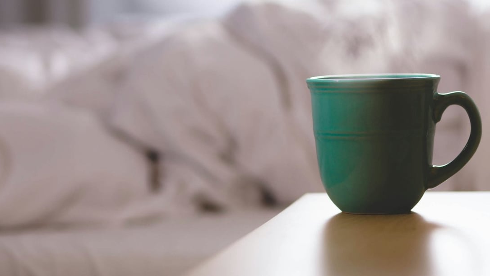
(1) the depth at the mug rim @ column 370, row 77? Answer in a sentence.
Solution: It's roughly 70.4cm from the lens.
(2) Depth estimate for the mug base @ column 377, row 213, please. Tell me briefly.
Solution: 68.8cm, roughly.
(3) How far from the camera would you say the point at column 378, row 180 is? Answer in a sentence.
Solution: I'd estimate 67.3cm.
